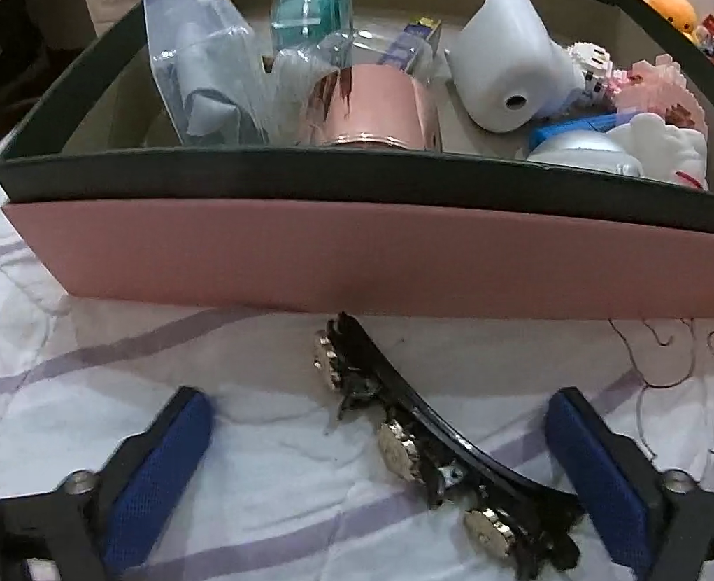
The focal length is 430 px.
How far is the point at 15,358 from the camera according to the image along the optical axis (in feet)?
0.360

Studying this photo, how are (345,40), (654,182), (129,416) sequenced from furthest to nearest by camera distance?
(345,40) → (129,416) → (654,182)

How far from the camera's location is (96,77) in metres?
0.124

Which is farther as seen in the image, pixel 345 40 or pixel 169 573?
pixel 345 40

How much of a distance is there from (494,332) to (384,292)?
1.44 inches

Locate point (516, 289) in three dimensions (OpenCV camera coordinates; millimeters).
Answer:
(43, 0, 111)

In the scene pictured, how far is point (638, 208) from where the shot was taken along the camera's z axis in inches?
3.35

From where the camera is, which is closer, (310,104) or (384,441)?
(384,441)

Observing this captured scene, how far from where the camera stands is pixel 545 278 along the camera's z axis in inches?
4.19

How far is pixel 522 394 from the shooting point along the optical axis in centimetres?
11.3

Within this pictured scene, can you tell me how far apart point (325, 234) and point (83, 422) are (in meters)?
0.089

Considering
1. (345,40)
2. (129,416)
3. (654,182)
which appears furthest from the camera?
(345,40)

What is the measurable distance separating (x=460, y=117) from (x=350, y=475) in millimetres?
151

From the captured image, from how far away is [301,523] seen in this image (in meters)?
0.094

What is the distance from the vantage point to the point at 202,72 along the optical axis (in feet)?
0.351

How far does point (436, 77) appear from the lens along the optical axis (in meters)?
0.194

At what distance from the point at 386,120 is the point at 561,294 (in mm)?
69

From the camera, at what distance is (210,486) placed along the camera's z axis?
9.7 cm

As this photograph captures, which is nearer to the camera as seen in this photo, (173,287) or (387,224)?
(387,224)

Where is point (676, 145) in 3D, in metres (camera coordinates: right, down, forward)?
(0.097, -0.043, 0.099)

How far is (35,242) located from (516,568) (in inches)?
6.23

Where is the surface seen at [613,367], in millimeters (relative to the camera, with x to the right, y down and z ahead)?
(80, 25, 117)

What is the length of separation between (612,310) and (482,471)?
0.222 feet
